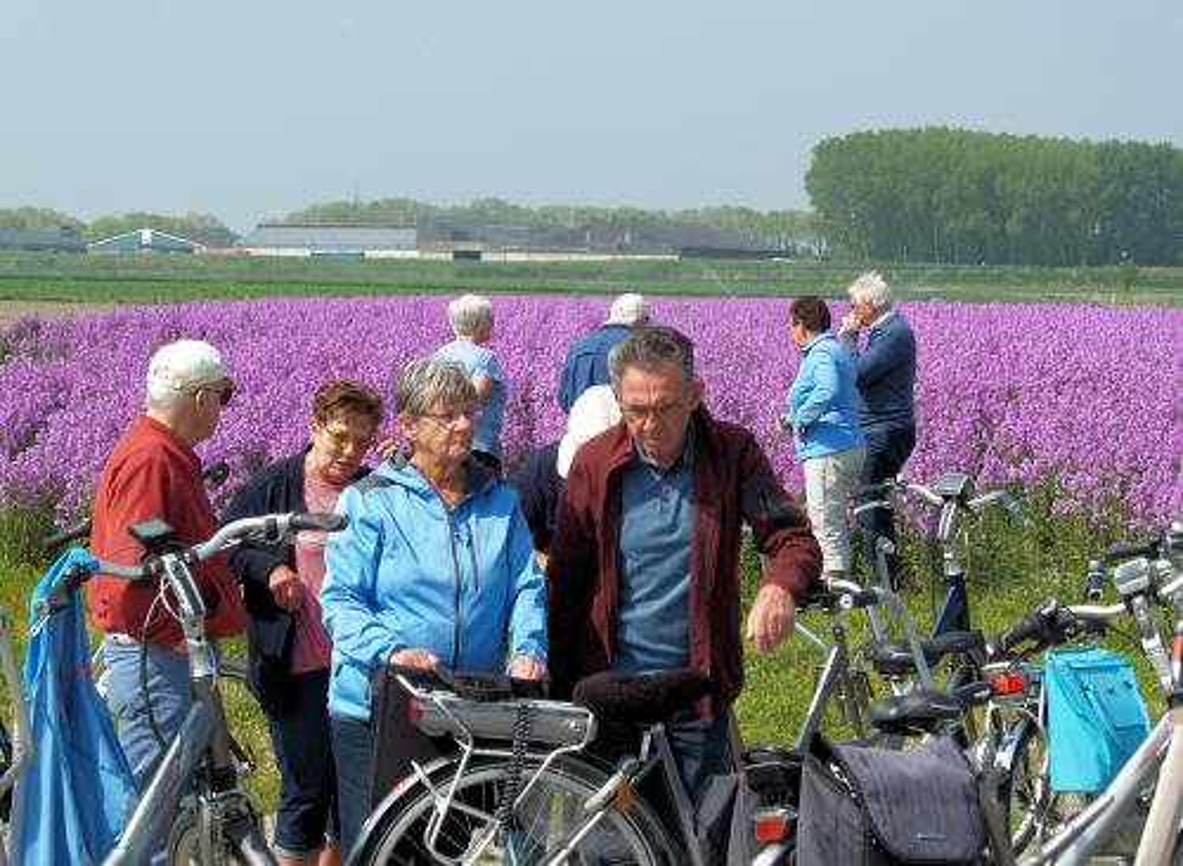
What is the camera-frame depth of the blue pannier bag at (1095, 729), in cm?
532.4
